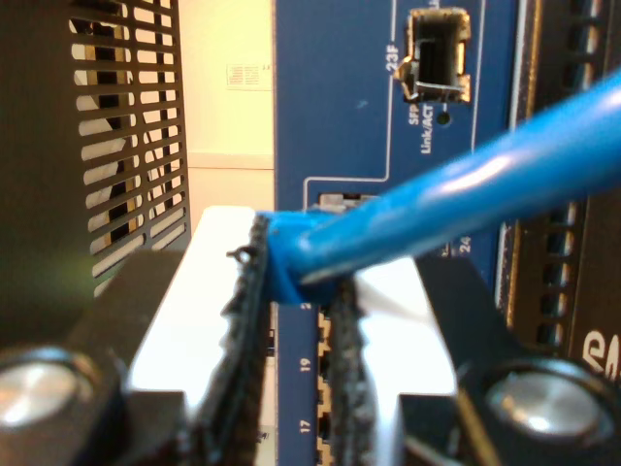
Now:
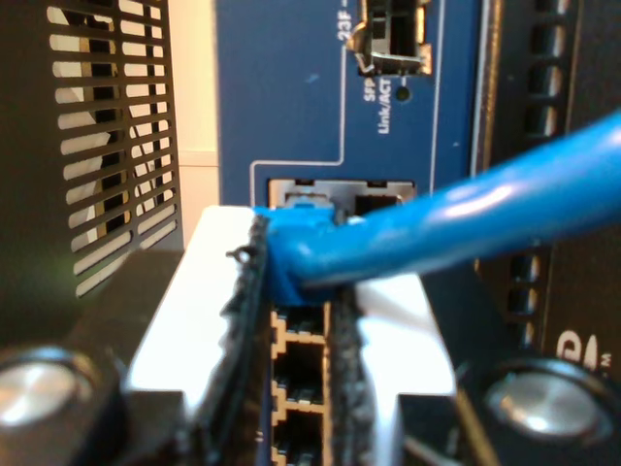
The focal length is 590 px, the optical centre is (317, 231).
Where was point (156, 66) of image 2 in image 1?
[166, 73]
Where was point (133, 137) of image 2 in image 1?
[146, 142]
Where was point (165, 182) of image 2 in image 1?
[174, 186]
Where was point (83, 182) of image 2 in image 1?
[101, 186]
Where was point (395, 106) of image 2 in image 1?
[436, 129]
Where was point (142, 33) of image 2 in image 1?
[153, 41]
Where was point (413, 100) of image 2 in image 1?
[453, 124]
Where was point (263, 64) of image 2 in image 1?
[317, 91]
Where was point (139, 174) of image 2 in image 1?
[151, 178]
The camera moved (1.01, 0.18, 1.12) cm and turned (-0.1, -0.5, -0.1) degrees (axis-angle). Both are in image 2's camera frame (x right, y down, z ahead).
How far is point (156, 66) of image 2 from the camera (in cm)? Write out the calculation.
In image 1: (166, 73)
Lens distortion: small
Corrected for the turn = (166, 73) rotated by (0.1, 0.5, 0.1) degrees = (172, 72)
Disparity in x = 172 - 156 = 16 px
Pixels from centre = 172 - 317 = -145 px
Depth = (focal length × move right - pixels from centre × move ahead) / disparity = (590 × 1.01 - (-145) × 1.12) / 16 = (595.9 - (-162.4)) / 16 = 758.3 / 16 = 47.4 cm
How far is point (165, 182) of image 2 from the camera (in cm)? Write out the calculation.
In image 1: (174, 186)
Lens distortion: small
Corrected for the turn = (174, 186) rotated by (0.1, 0.5, 0.1) degrees = (180, 185)
Disparity in x = 180 - 165 = 15 px
Pixels from centre = 180 - 317 = -137 px
Depth = (focal length × move right - pixels from centre × move ahead) / disparity = (590 × 1.01 - (-137) × 1.12) / 15 = (595.9 - (-153.44)) / 15 = 749.34 / 15 = 50.0 cm
